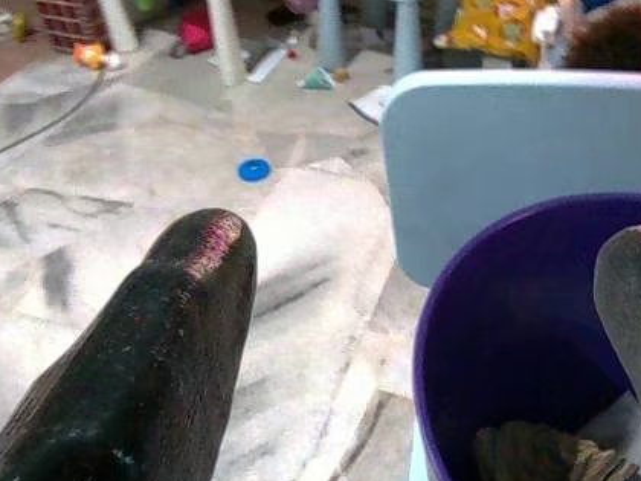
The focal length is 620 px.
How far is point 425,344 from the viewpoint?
0.330 meters

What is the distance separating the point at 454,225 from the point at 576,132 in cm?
12.0

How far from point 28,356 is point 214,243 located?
1.117m

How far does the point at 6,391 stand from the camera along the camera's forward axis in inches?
41.35

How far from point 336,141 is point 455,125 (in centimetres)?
97.8

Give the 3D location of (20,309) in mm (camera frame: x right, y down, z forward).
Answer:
(-523, 118, 1162)

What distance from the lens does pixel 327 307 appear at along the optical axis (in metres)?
1.086

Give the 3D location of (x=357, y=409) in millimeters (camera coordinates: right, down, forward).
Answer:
(58, 254, 952)

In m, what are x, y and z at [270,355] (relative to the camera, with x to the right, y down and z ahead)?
(-0.077, 0.184, 1.033)

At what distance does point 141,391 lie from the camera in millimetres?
63

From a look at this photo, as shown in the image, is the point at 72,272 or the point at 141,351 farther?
the point at 72,272

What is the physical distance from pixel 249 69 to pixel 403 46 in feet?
1.419

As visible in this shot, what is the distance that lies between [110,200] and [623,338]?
1334mm

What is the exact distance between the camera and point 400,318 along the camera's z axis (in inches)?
41.56

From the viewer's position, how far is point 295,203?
4.176 ft

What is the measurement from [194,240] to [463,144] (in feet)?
1.270

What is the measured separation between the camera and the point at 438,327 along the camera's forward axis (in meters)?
0.361

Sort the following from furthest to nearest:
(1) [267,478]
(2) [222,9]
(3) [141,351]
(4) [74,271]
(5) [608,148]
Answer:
(2) [222,9]
(4) [74,271]
(1) [267,478]
(5) [608,148]
(3) [141,351]

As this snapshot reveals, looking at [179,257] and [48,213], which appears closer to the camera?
[179,257]

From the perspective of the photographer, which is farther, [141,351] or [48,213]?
[48,213]

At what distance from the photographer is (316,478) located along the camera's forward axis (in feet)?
2.931

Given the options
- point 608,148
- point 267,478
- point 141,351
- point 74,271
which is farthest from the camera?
point 74,271

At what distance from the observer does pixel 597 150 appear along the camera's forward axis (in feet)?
1.415
